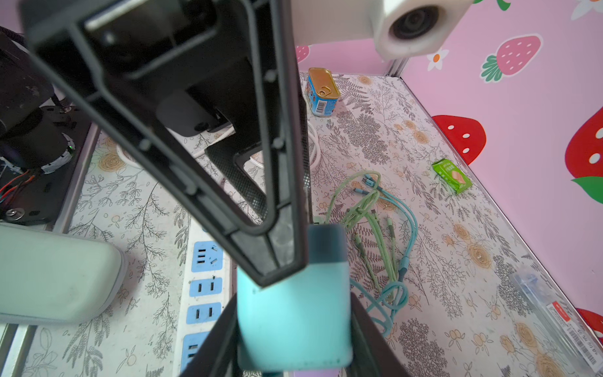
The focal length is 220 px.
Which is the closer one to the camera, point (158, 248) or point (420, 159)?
point (158, 248)

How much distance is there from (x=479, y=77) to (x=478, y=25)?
10.5 cm

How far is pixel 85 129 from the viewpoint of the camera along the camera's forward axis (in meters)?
0.343

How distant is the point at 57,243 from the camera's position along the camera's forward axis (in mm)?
223

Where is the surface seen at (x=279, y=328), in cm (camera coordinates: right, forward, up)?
(-0.8, 7.6, -4.4)

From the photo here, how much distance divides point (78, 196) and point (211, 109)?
1.068ft

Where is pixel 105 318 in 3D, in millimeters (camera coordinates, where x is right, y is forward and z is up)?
(-213, 237, -131)

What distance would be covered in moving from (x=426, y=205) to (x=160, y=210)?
44.8 cm

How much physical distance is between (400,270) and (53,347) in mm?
408

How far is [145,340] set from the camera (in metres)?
0.236

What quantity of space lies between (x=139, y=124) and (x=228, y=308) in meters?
0.065

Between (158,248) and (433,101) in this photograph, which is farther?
(433,101)

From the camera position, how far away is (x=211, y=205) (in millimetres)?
60

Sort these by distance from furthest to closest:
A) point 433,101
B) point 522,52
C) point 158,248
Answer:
point 433,101
point 522,52
point 158,248

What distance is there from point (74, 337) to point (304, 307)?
296 mm

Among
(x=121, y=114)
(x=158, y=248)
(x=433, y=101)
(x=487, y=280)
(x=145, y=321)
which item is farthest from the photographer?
(x=433, y=101)

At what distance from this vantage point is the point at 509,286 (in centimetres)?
36.8

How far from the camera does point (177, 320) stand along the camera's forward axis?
250 millimetres

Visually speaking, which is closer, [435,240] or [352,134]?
[435,240]

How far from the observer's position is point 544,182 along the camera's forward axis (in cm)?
41.7

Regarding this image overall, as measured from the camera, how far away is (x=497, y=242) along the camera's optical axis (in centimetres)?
41.1

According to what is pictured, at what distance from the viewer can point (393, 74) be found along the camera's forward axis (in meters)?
0.697

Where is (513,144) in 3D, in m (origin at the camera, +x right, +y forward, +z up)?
(0.425, 0.453, 0.084)
